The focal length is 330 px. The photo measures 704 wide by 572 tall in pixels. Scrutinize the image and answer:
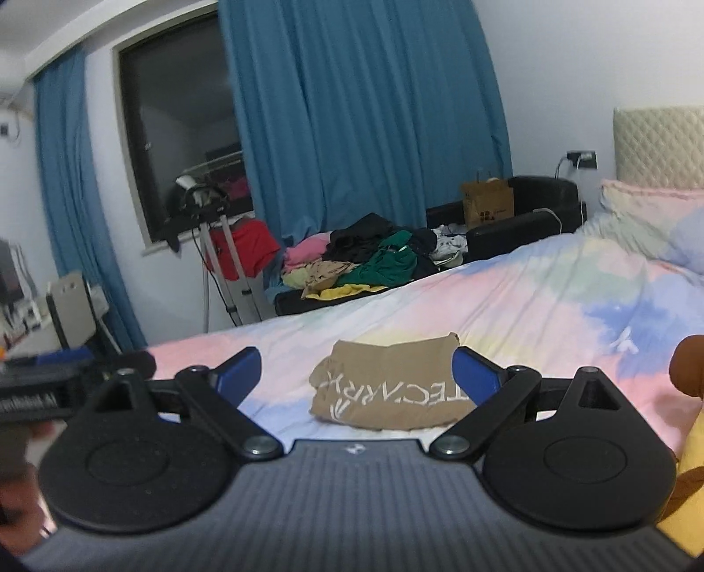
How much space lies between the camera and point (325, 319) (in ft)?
2.550

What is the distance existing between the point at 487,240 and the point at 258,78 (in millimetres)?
1369

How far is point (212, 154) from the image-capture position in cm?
174.7

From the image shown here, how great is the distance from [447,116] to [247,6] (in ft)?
4.333

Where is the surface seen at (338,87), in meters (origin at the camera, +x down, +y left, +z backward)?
(-0.975, 0.099, -1.515)

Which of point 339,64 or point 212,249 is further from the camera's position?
point 339,64

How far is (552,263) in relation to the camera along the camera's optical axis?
79.3 cm

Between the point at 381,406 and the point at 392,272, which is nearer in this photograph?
the point at 381,406

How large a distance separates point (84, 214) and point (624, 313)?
8.333 feet

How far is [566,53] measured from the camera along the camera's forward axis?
1.044m

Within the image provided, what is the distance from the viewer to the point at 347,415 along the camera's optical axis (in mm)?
468

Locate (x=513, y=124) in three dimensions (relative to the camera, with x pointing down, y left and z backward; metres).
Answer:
(-0.885, -0.922, -1.628)

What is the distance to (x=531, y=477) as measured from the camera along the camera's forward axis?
44 mm

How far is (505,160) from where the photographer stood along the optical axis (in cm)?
176.9

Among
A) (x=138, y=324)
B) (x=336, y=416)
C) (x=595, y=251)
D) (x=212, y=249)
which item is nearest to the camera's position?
(x=336, y=416)

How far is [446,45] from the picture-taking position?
1.496 metres

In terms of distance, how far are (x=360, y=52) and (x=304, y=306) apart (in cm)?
134.2

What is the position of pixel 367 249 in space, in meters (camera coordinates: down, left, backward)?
(-0.114, -0.048, -1.493)

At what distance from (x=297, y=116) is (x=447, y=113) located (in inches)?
32.54

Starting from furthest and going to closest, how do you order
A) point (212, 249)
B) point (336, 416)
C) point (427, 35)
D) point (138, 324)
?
point (138, 324) > point (427, 35) > point (212, 249) > point (336, 416)

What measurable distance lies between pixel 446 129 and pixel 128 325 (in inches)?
91.94

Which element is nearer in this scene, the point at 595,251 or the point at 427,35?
the point at 595,251

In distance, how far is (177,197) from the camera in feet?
5.848
